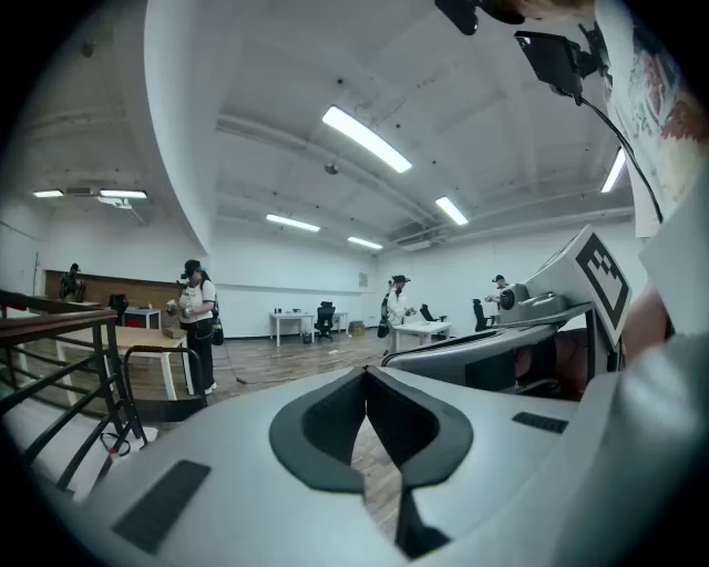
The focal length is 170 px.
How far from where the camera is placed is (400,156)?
1790 mm

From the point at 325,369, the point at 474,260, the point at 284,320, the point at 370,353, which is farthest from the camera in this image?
the point at 284,320

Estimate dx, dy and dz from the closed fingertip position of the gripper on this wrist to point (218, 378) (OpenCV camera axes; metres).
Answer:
(-2.047, 1.306, 1.689)

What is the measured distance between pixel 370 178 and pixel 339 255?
3.445m

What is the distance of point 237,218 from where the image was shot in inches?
145.42

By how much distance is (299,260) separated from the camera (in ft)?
17.059

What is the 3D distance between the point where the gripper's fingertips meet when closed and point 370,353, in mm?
3830

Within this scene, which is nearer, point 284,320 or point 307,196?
point 307,196

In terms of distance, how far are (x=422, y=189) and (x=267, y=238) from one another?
443.8 centimetres

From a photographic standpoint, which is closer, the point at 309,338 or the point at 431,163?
the point at 431,163

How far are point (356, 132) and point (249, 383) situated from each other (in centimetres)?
338.9

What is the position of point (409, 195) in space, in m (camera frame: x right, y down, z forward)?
(1.170, -2.140, 3.717)

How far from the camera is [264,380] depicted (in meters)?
2.023

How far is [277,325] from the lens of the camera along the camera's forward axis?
12.788ft

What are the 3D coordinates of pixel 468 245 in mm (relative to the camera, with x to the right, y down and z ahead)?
(3105, -1119, 4347)

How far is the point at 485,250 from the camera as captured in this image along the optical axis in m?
3.971

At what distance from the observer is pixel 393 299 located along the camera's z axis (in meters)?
2.977

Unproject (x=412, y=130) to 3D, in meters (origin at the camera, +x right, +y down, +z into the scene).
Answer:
(0.831, -2.477, 2.082)

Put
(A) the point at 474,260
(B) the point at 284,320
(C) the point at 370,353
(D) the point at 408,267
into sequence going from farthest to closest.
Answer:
1. (D) the point at 408,267
2. (B) the point at 284,320
3. (A) the point at 474,260
4. (C) the point at 370,353

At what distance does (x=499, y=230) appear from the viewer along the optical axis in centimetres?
337.7

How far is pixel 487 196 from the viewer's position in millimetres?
3434

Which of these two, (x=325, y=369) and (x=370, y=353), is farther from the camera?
(x=370, y=353)

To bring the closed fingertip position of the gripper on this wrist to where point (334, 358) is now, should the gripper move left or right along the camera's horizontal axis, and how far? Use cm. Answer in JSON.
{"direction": "left", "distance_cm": 55.8}

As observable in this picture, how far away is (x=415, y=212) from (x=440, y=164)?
1520 millimetres

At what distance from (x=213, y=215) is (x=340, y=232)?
3627 millimetres

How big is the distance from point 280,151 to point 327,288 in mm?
4327

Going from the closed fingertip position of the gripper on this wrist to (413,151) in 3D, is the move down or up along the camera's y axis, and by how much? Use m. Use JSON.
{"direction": "up", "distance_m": 2.447}
